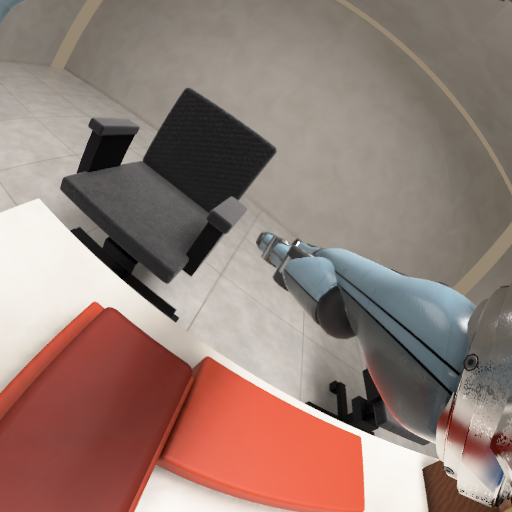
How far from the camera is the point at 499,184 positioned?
102.69 inches

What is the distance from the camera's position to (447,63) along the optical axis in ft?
5.754

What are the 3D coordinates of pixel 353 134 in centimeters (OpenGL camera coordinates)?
(128.9, 160.7, -290.9)

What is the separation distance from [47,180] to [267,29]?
3249 millimetres

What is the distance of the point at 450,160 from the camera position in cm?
271.8

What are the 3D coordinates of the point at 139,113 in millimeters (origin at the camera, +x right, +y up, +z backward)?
(-1819, 2225, -3223)

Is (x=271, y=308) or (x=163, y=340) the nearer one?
(x=163, y=340)

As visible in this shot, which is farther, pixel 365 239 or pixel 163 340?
pixel 365 239

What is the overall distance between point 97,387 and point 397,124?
148.39 inches

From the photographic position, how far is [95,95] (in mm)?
2870

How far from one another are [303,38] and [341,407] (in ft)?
13.226

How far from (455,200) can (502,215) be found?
3.818ft

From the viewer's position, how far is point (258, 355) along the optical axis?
144.5 cm

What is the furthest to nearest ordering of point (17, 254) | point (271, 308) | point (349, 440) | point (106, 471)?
point (271, 308)
point (349, 440)
point (17, 254)
point (106, 471)

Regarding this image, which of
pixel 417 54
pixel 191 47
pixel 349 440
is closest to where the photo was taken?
pixel 349 440

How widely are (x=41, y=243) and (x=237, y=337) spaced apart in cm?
131.5

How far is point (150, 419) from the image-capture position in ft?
0.474

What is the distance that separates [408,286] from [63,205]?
1.704 m

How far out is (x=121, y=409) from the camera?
136 mm

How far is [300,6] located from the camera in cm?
222.0

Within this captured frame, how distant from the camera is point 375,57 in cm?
237.8

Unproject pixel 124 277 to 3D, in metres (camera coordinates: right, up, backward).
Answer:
(-0.628, -0.103, -1.093)

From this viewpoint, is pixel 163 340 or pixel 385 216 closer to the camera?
pixel 163 340
